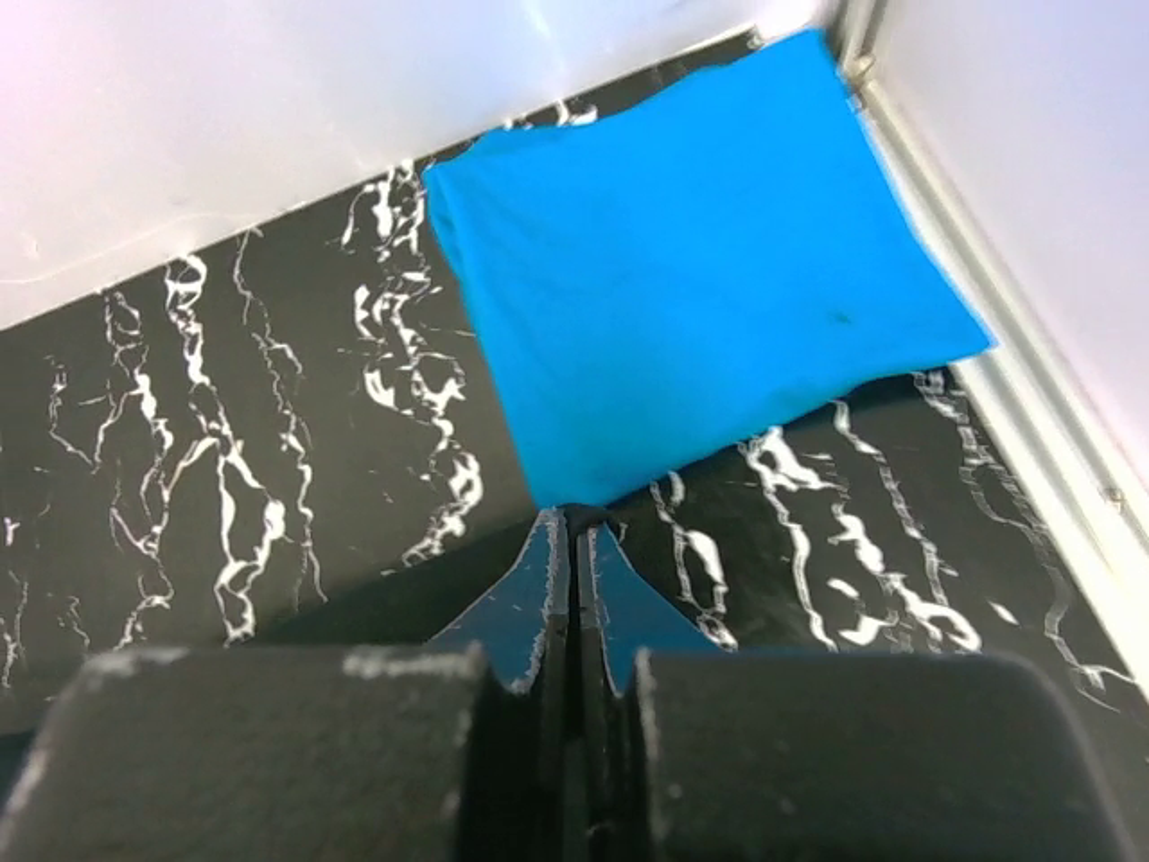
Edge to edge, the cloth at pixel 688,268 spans 22.2 cm.
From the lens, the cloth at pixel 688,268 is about 35.9 cm away.
